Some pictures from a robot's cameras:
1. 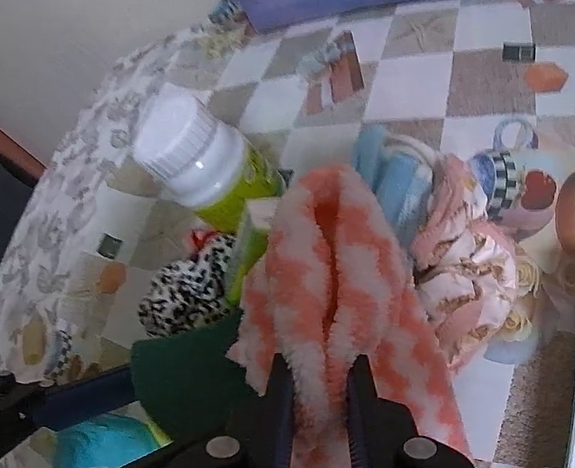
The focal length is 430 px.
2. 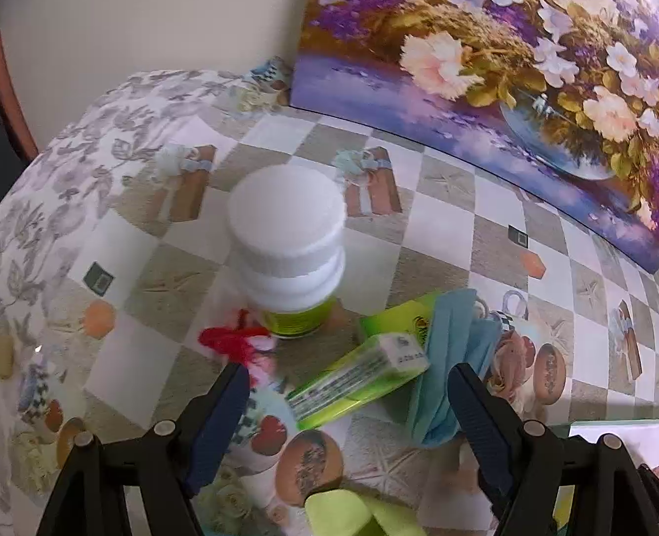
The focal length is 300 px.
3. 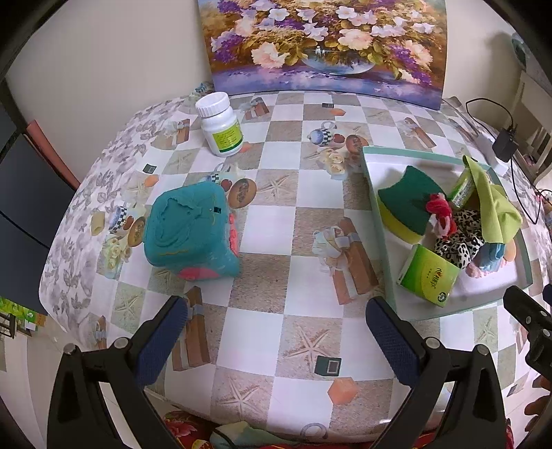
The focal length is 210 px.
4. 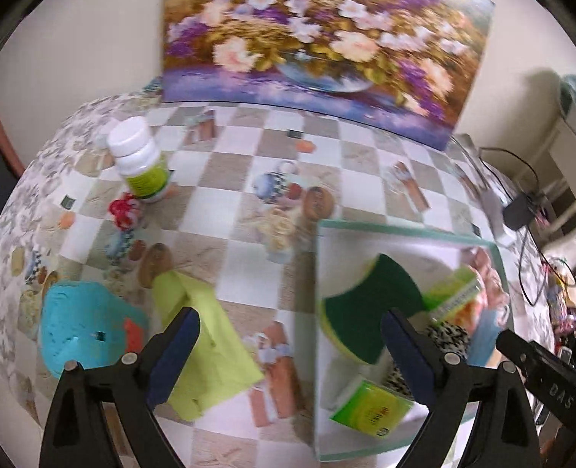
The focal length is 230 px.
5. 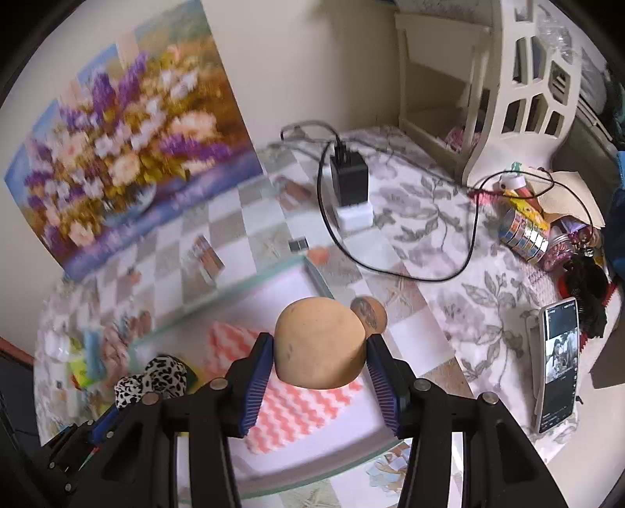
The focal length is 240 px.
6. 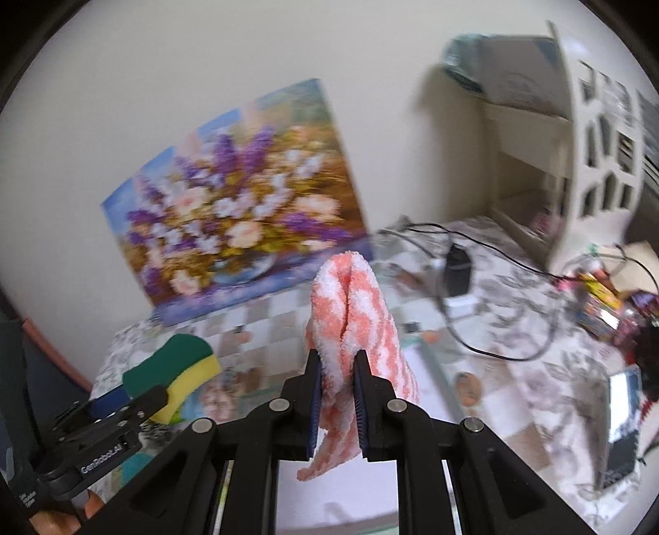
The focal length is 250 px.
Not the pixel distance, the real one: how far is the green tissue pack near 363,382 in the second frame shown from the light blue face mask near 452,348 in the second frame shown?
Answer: 2.3 inches.
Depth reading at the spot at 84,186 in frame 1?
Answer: 19.7 inches.
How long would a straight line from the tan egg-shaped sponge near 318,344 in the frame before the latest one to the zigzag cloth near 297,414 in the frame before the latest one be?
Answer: 6.1 inches.
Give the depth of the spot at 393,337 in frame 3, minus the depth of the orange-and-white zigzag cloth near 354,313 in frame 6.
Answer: -1.9 inches.
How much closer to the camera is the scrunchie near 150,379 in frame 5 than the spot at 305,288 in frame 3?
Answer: 3.3 inches.
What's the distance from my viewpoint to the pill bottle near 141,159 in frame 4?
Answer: 8.1 inches.
